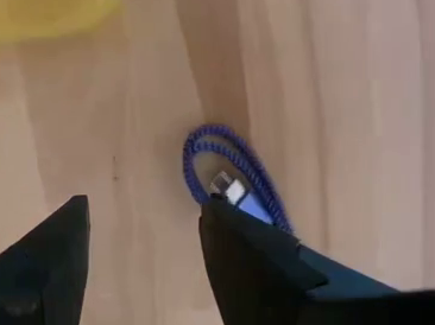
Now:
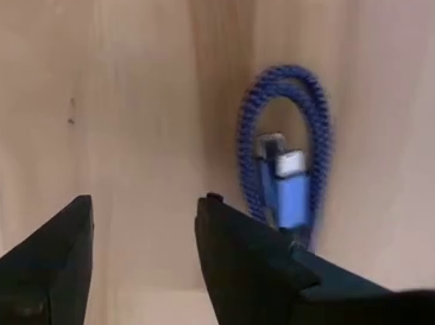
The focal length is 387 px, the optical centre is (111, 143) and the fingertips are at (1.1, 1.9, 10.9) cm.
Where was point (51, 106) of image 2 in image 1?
[99, 167]
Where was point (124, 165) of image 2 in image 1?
[159, 208]
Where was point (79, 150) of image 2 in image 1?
[123, 199]
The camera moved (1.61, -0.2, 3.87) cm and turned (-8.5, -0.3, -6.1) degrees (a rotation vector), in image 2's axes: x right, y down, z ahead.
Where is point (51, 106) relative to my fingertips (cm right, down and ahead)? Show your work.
Same point in image 1: (99, 167)
Lens distortion: small
Corrected for the turn = (99, 167) rotated by (8.5, 0.3, 6.1) degrees = (102, 108)
Shift in x = 102 - 51 = 51 px
Pixels from centre = 102 - 111 = -9 px
Depth = (focal length * move right - pixels from centre * move ahead) / shift = (387 * 1.61 - (-9) * 3.87) / 51 = (623.07 - (-34.83)) / 51 = 657.9 / 51 = 12.9 cm
Right of the camera = (x - centre x) * depth / focal length = (51 - 111) * 12.9 / 387 = -2.0 cm
Down from the camera = (y - centre y) * depth / focal length = (106 - 143) * 12.9 / 387 = -1.2 cm
From the fingertips = (right, down, depth) - fingertips = (-2.0, -1.2, 12.9) - (1.1, 1.9, 10.9) = (-3.1, -3.1, 2.0) cm
Is that point where the fingertips would close? no
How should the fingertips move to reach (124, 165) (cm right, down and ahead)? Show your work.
Same point in image 1: (159, 208)
Lens distortion: small
Corrected for the turn = (159, 208) rotated by (8.5, 0.3, 6.1) degrees = (156, 155)
Shift in x = 156 - 124 = 32 px
Pixels from centre = 156 - 111 = 45 px
Depth = (focal length * move right - pixels from centre * move ahead) / shift = (387 * 1.61 - 45 * 3.87) / 32 = (623.07 - 174.15) / 32 = 448.92 / 32 = 14.0 cm
Right of the camera = (x - centre x) * depth / focal length = (124 - 111) * 14.0 / 387 = 0.5 cm
Down from the camera = (y - centre y) * depth / focal length = (165 - 143) * 14.0 / 387 = 0.8 cm
From the fingertips = (right, down, depth) - fingertips = (0.5, 0.8, 14.0) - (1.1, 1.9, 10.9) = (-0.6, -1.1, 3.1) cm
Is that point where the fingertips would close? no
